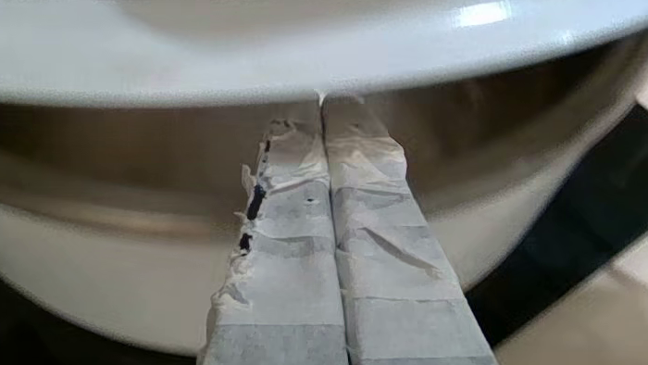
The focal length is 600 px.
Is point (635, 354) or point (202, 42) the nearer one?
point (202, 42)

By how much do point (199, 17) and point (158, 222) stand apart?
0.180 ft

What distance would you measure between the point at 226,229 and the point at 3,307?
0.497 feet

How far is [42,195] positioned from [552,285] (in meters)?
0.221

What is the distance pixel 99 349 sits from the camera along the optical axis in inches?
9.13

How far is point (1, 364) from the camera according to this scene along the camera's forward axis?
225mm

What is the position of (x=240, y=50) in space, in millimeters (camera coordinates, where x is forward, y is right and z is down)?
(102, -15, -23)

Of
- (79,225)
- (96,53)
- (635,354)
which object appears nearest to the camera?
(96,53)

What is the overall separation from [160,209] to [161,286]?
41 millimetres

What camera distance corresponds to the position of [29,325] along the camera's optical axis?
0.235 meters

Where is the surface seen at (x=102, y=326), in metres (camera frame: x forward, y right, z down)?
(0.211, -0.079, 0.051)

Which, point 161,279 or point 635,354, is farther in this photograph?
point 635,354

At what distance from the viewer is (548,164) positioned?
0.167 metres

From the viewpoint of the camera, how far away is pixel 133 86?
3.86 inches

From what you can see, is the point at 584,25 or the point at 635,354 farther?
the point at 635,354

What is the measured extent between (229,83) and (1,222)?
0.097 meters

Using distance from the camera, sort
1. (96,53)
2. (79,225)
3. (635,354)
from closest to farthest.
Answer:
(96,53), (79,225), (635,354)

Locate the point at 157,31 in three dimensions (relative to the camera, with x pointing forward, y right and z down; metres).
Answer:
(0.103, -0.029, -0.027)

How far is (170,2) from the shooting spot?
10.6 centimetres

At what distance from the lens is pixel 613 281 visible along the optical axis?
280mm

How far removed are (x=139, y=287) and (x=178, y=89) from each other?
94 millimetres

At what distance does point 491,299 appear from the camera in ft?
0.888

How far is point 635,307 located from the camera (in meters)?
0.274
